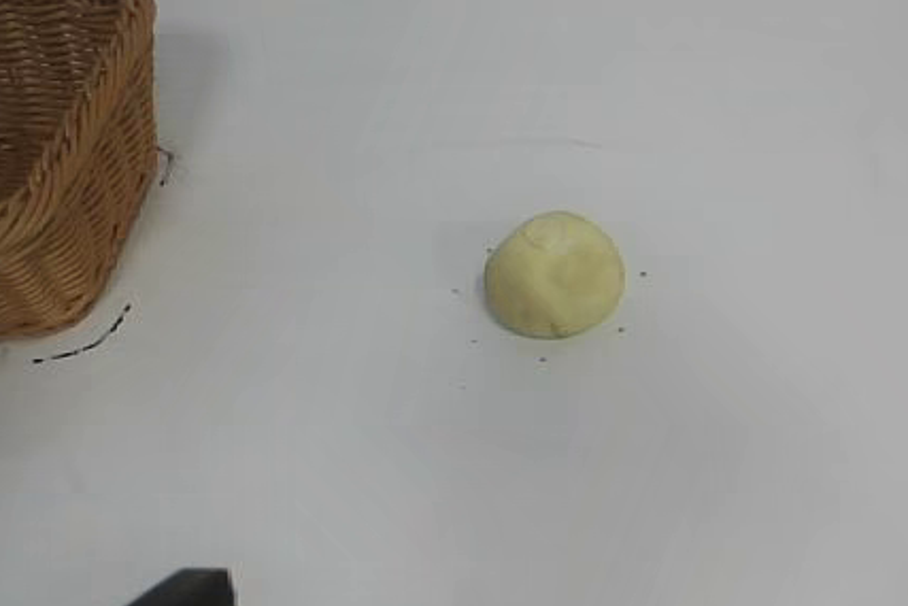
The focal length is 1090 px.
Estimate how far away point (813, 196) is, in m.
0.546
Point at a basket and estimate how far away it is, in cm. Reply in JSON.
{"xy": [5, 156], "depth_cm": 57.7}
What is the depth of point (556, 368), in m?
0.473
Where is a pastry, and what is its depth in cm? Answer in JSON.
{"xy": [551, 277], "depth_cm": 46.8}
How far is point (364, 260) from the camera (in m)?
0.526
